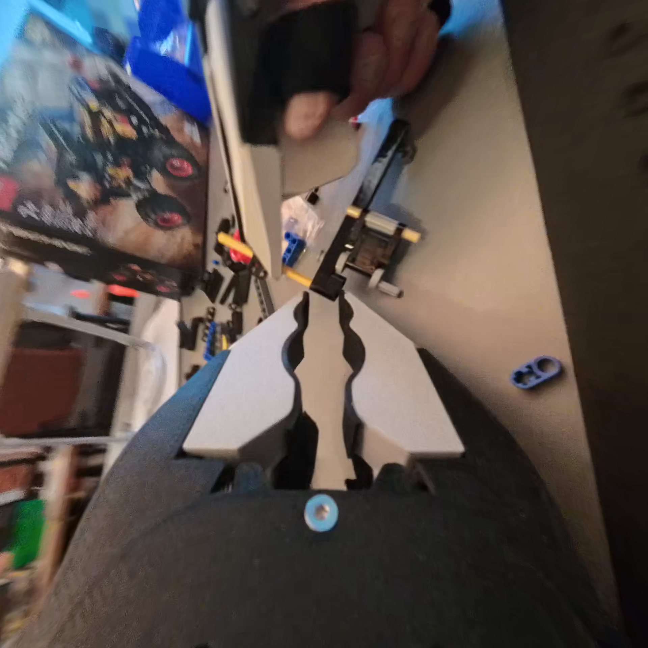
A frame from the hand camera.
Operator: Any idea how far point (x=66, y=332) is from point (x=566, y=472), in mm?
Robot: 1556 millimeters
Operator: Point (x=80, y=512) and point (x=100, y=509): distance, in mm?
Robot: 2079 millimeters
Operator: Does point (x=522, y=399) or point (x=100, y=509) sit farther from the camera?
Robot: point (x=522, y=399)
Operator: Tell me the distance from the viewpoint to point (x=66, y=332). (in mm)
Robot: 1133 millimeters
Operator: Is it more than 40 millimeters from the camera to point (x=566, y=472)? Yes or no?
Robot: yes
